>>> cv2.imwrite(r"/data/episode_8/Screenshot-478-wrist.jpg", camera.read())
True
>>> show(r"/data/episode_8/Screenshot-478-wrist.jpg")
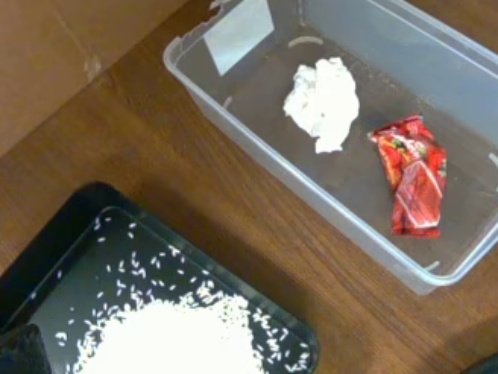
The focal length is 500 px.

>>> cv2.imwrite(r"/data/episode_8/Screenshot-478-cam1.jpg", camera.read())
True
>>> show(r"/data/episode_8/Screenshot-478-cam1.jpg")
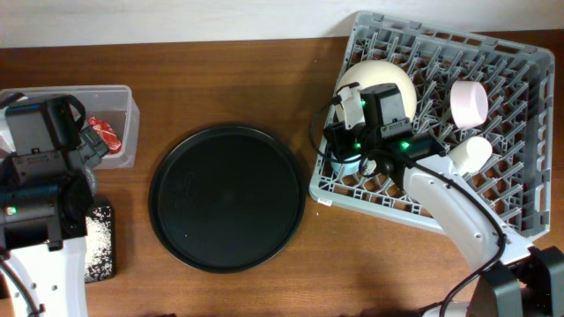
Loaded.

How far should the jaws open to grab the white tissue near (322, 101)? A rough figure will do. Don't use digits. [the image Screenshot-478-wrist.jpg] three inches
